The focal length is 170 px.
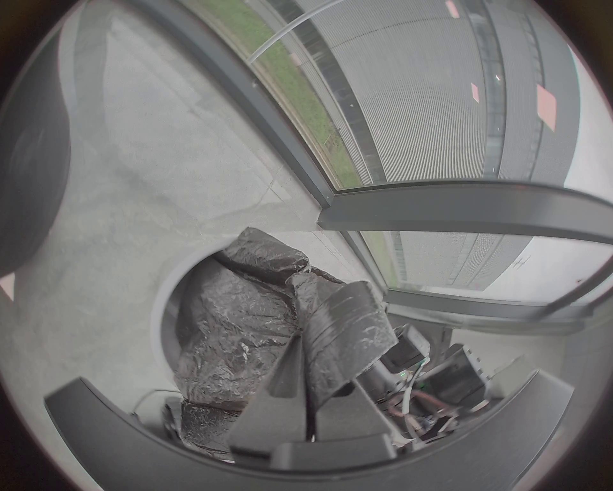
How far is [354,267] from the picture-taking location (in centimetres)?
102.7

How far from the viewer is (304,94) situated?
370 mm

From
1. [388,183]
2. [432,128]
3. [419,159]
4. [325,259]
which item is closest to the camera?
[432,128]

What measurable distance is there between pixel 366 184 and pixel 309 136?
0.946 feet

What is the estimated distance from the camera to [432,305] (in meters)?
1.415

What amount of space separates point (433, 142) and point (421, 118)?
8.4 centimetres

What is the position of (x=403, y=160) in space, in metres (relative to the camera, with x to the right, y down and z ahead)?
(0.319, -0.281, 0.462)

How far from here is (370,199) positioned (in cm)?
59.2

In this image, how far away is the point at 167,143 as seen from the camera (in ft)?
0.844

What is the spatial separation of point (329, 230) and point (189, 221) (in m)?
0.529

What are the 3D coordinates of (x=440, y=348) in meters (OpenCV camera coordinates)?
(1.354, 1.030, 1.216)

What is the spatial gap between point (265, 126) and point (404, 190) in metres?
0.511

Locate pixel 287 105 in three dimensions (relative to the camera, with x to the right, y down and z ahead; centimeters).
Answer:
(-6.0, -43.6, 41.8)

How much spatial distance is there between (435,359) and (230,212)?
208.1 centimetres

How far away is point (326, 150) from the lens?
0.534m

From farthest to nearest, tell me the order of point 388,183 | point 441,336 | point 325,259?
point 441,336 → point 325,259 → point 388,183

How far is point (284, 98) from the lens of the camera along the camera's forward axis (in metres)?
0.396

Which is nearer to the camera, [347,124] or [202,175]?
[202,175]

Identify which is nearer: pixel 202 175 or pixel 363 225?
pixel 202 175

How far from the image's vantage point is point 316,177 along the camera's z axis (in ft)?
1.963

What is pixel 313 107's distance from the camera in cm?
40.4

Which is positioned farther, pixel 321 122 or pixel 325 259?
pixel 325 259

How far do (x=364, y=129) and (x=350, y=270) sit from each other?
29.49 inches
